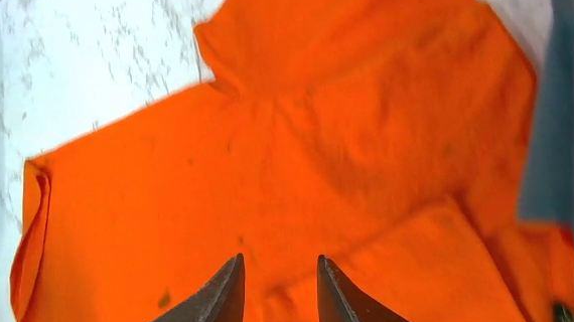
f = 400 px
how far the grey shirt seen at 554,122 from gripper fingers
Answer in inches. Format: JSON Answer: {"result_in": 4.5}
